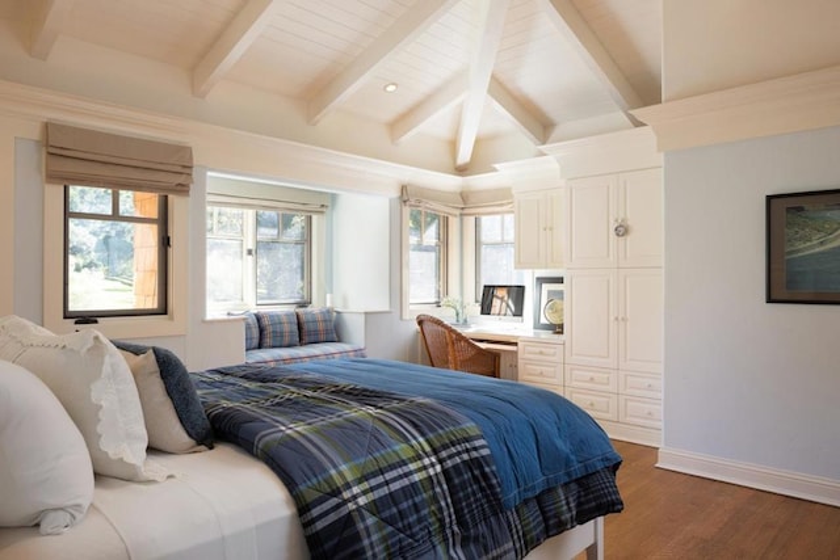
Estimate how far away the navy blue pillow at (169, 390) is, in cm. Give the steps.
Endpoints: (113, 341), (211, 449)
Real span ≈ 41.4 cm
Span in pixels = √((211 − 113)² + (449 − 341)²) = 146 px
Focal length ≈ 540 px
Distance from the camera = focal length × real span / span in pixels = 540 × 41.4 / 146 = 153.1 cm
